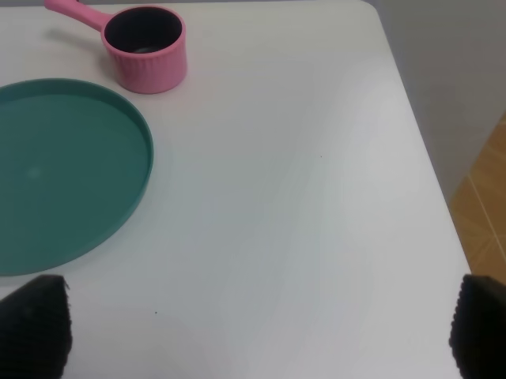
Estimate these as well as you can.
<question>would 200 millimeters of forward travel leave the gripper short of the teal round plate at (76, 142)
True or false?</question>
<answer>true</answer>
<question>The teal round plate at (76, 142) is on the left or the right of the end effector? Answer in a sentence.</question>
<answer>Horizontally, the teal round plate at (76, 142) is offset from the gripper to the left.</answer>
